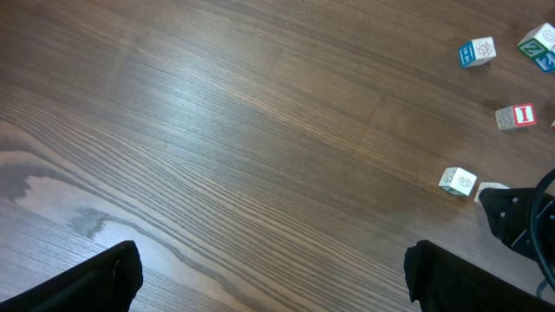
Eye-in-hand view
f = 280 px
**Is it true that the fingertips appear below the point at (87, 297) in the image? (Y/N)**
N.

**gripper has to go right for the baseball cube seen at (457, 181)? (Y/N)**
Y

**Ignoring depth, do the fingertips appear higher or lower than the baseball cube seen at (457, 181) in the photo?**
Lower.

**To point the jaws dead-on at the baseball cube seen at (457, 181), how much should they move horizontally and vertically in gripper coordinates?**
Right 24.6 centimeters; down 12.7 centimeters.

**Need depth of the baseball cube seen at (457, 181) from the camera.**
Approximately 38.3 centimeters.

